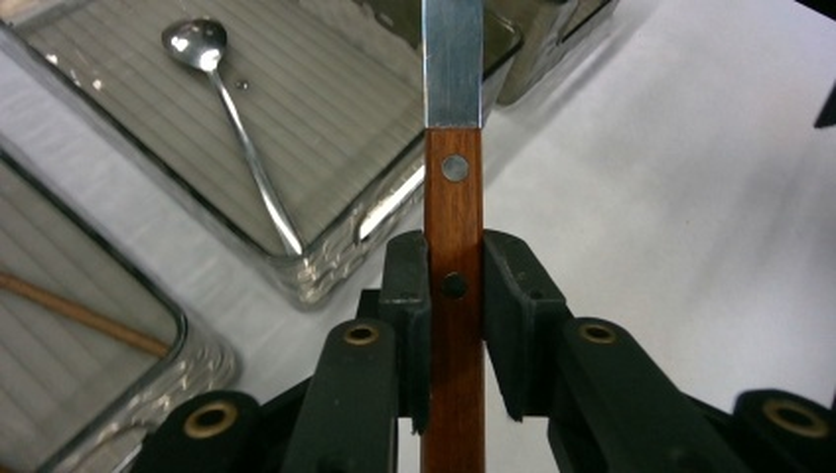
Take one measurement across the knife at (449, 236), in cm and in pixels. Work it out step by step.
True size: about 1.2 cm
Opposite edges: (426, 236), (482, 236)
Apparent size = 482 - 426 = 56 px
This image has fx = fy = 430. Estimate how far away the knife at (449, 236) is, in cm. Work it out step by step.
Distance = focal length * true size / apparent size = 430 * 1.2 / 56 = 9.2 cm
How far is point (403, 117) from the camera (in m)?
0.264
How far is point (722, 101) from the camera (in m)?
0.305
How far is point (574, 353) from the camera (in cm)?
6.4
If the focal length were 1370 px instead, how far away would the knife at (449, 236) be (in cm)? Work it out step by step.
Distance = focal length * true size / apparent size = 1370 * 1.2 / 56 = 29.4 cm
